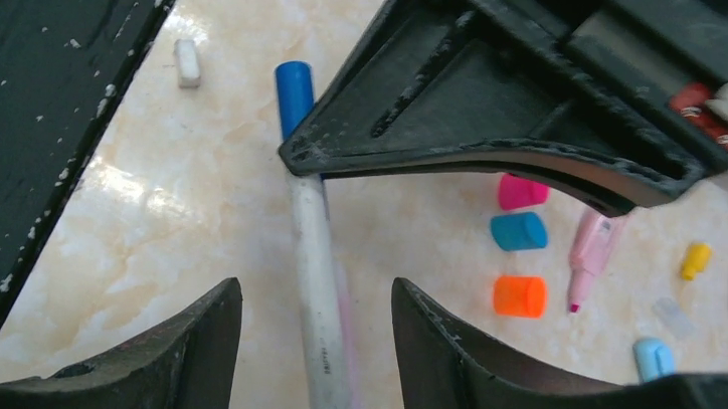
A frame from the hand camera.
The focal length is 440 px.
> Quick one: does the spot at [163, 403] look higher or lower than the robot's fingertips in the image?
Lower
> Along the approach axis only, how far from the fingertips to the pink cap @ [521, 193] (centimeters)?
About 12.2cm
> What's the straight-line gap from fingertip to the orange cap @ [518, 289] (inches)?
About 7.0in
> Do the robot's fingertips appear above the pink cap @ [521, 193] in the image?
No
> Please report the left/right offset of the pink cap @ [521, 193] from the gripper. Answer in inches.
Right: 5.2in
